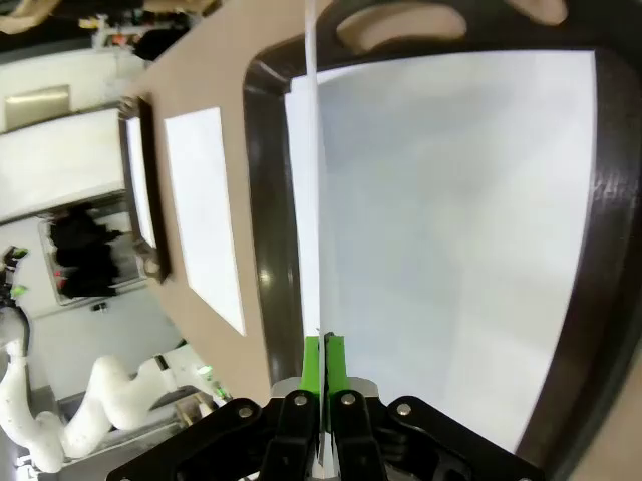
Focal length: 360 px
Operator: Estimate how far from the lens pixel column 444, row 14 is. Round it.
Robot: The estimated depth of pixel column 444, row 14 from the camera is 6in.
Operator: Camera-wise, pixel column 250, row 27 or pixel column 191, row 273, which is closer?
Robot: Between pixel column 250, row 27 and pixel column 191, row 273, the one that comes first in depth is pixel column 250, row 27.
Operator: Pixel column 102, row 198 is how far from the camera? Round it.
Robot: Seen from the camera, pixel column 102, row 198 lies at a depth of 139in.
